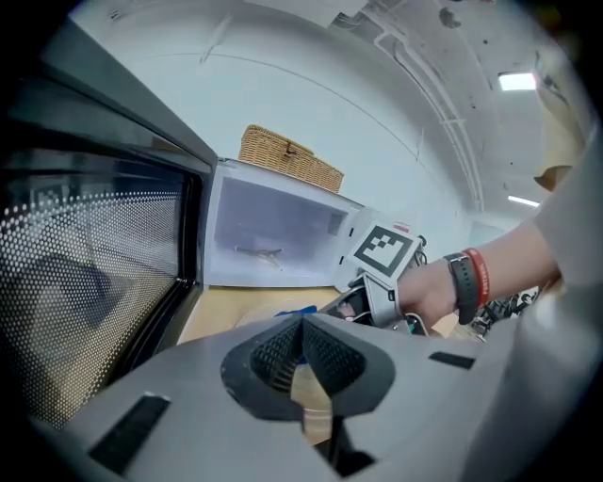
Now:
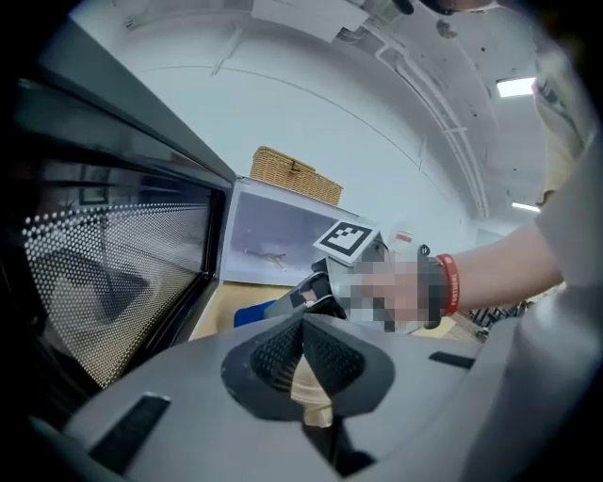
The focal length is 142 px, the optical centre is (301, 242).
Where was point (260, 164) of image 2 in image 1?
[249, 145]
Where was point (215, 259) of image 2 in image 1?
[194, 262]
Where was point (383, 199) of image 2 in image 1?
[381, 189]
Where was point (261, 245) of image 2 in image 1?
[254, 239]
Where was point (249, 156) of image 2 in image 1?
[239, 145]
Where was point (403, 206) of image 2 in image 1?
[401, 197]
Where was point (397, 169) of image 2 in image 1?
[394, 159]
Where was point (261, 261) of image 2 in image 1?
[253, 259]
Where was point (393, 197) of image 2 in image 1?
[390, 187]
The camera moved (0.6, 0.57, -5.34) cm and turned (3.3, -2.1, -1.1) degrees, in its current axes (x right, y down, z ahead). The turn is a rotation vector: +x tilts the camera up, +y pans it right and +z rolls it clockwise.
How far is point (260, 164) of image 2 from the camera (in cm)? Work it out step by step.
Same point in image 1: (249, 145)
Lens distortion: too large to triangulate
Depth by eye ≈ 33.4 cm
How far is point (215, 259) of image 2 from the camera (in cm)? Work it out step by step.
Same point in image 1: (194, 262)
Lens distortion: too large to triangulate
Depth by eye ≈ 24.2 cm
